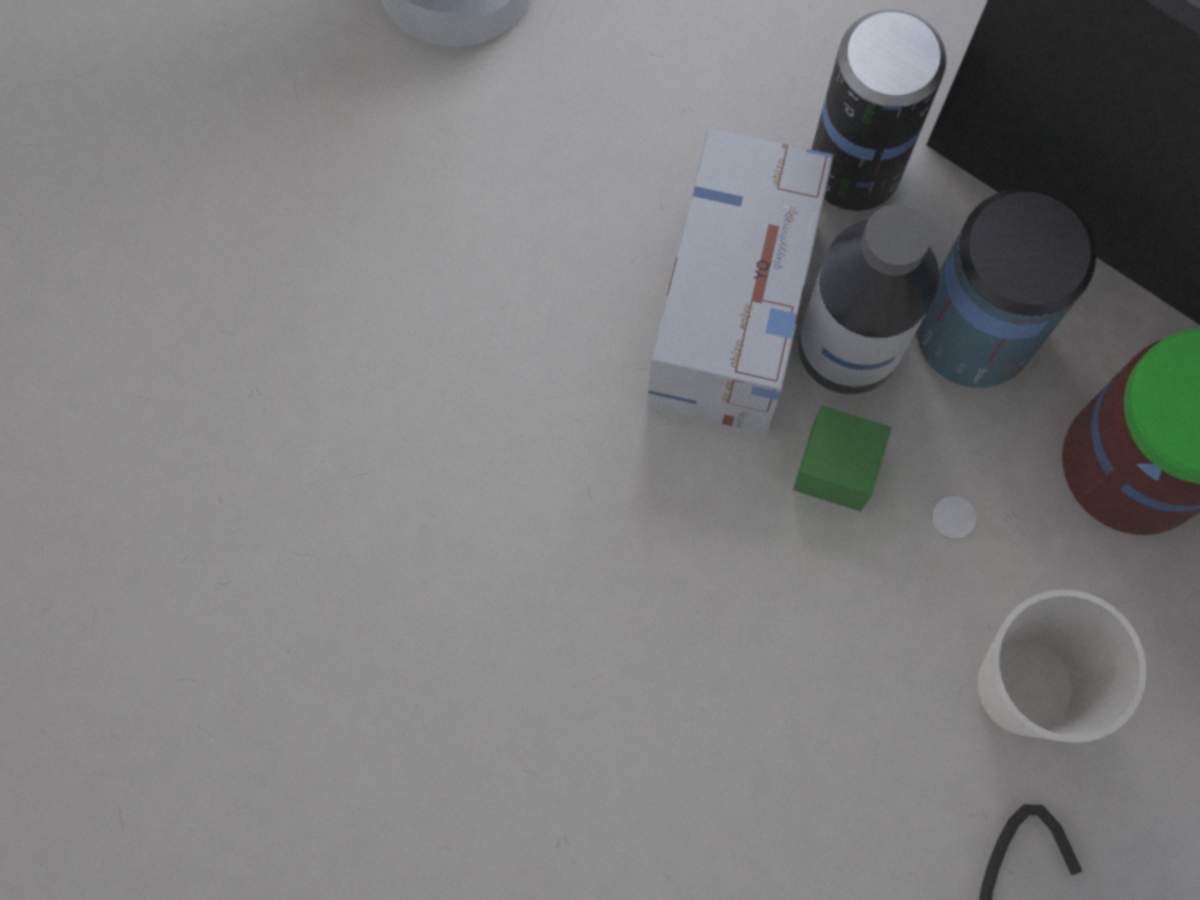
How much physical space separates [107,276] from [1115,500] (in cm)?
55.7

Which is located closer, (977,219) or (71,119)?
(977,219)

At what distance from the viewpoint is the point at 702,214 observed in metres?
0.831

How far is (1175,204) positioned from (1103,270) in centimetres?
9.3

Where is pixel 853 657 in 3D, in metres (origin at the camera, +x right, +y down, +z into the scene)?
(0.133, 0.108, 0.851)

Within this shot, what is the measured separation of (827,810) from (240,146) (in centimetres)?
49.1

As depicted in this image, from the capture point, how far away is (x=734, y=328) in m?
0.814

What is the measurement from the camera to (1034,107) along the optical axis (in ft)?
2.715

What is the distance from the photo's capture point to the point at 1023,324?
78.8cm

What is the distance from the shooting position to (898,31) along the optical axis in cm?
79.8

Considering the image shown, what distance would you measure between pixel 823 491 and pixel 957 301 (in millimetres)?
123

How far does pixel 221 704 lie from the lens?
33.30 inches

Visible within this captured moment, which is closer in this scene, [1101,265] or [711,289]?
[711,289]

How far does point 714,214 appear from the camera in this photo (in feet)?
2.725

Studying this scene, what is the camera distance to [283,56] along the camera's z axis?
3.100ft

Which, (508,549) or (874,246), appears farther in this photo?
(508,549)

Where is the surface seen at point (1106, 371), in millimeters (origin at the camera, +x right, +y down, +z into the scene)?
(278, -43, 892)
